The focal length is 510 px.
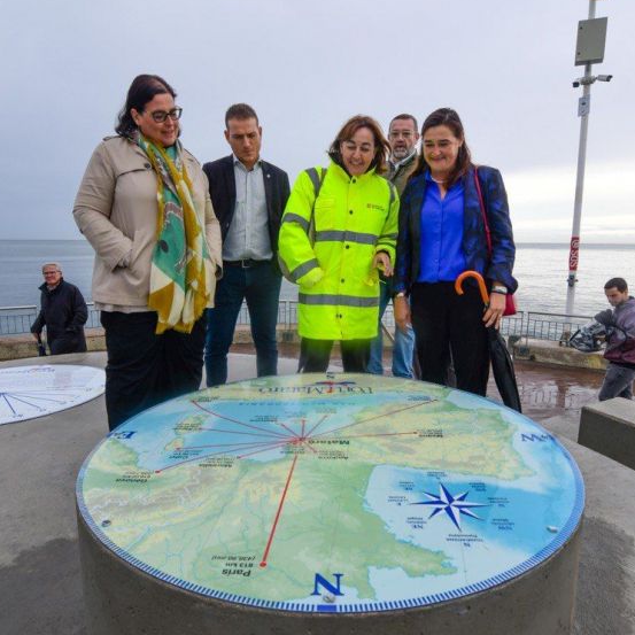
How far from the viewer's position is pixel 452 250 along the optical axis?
3.63 m

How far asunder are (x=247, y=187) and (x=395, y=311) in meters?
1.56

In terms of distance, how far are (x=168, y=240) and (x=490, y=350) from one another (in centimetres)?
229

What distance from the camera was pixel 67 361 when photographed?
19.9ft

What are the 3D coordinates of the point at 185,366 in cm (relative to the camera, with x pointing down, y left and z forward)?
(33, 90, 350)

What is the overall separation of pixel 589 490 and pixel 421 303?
1.64 metres

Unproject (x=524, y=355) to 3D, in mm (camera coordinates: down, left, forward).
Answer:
(743, -4065, 9999)

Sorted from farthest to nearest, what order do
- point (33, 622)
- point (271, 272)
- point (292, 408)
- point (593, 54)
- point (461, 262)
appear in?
1. point (593, 54)
2. point (271, 272)
3. point (461, 262)
4. point (292, 408)
5. point (33, 622)

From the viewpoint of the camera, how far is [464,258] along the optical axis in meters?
3.58

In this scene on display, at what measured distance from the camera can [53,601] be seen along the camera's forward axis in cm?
236

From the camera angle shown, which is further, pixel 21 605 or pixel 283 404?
pixel 283 404

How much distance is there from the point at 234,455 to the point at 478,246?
226 centimetres

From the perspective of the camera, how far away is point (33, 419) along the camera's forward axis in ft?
13.9

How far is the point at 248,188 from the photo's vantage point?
163 inches

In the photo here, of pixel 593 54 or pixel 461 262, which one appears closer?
pixel 461 262

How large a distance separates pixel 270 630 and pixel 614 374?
668cm

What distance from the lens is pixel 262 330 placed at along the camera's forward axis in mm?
4471

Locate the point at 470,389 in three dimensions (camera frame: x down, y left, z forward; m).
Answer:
(0.52, -1.11, 3.70)

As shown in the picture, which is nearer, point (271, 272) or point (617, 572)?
point (617, 572)

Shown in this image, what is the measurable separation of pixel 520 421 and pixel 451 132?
2.06 m

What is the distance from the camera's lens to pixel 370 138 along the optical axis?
3652 millimetres

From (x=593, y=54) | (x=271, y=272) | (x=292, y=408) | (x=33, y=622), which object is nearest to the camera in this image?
(x=33, y=622)

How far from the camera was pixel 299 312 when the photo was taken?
13.1 ft
